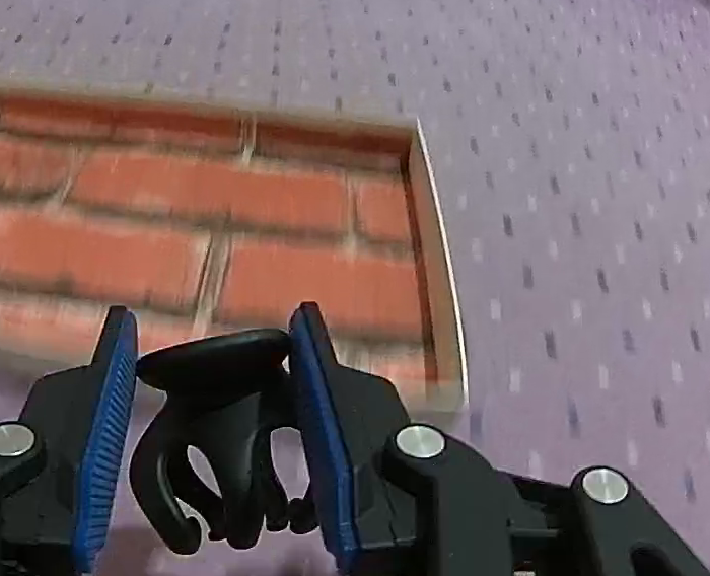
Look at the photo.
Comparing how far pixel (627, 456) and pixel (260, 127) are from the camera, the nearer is pixel (627, 456).
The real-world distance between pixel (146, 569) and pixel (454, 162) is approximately 35.1 centimeters.
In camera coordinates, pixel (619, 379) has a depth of 32.1 centimeters.
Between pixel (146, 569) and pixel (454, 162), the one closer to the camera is pixel (146, 569).
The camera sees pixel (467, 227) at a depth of 40.4 centimeters.
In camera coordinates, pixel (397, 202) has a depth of 41.5 centimeters.
